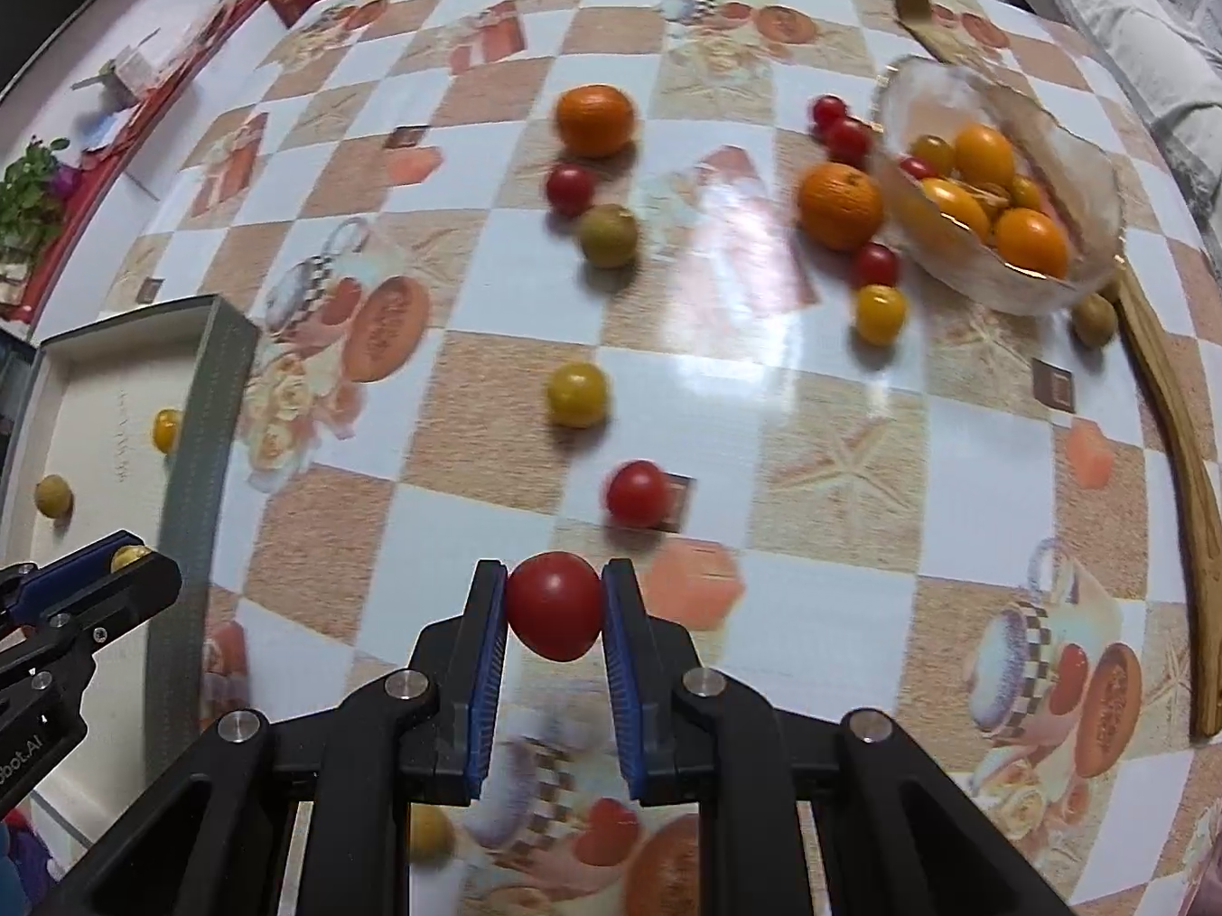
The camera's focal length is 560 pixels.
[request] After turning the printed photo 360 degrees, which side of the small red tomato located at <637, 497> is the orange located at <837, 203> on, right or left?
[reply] Right
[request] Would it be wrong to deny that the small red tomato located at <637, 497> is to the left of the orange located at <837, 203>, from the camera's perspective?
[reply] Yes
